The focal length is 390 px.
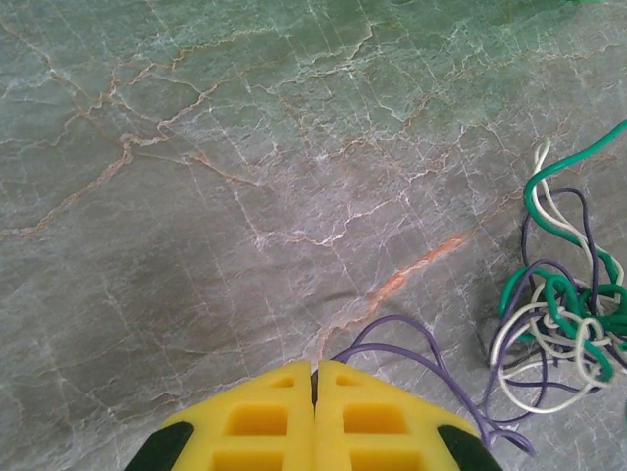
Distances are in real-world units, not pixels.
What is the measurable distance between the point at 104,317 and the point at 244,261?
1.84 inches

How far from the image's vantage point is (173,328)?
12.6 centimetres

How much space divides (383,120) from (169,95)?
0.08 meters

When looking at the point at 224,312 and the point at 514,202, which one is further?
the point at 514,202

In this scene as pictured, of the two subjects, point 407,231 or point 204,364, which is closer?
point 204,364

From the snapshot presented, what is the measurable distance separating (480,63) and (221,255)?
146 millimetres

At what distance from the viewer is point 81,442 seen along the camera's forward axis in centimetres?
11.5

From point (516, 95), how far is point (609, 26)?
0.08 m

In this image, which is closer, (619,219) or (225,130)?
(225,130)

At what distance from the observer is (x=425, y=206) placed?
0.16 metres

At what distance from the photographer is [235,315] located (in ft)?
0.44

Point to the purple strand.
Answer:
[413,346]

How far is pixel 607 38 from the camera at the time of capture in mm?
211

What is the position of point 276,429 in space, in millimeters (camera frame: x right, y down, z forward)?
(-7, 36, 73)

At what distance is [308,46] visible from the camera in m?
0.15

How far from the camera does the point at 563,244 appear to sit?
7.44 inches

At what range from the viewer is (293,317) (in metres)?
0.14

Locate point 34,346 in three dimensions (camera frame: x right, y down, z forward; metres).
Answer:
(-0.082, 0.032, 0.112)
